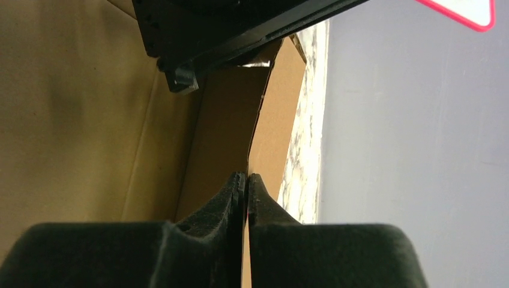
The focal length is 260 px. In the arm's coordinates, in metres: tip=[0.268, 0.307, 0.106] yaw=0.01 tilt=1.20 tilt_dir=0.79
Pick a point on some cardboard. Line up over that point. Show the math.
Cardboard: pixel (122, 151)
Going straight down, the gripper lands at: (143, 163)
Error right in the picture ≈ -0.014 m
Error up in the picture ≈ 0.011 m
Picture right, in the arm's axes = (cos(yaw), sin(yaw)) = (cos(0.01), sin(0.01)) = (1.000, 0.010)
Picture up, in the arm's axes = (-sin(yaw), cos(yaw)) = (-0.010, 1.000)
Move = error right × picture right + error up × picture up = -0.014 × (1.000, 0.010) + 0.011 × (-0.010, 1.000) = (-0.014, 0.011) m
Goal = tip + move = (0.268, 0.307) + (-0.014, 0.011) = (0.254, 0.318) m
Length of the move = √((-0.014)² + 0.011²) = 0.018 m
Already lined up (within 0.02 m)? 0.018 < 0.02, so yes
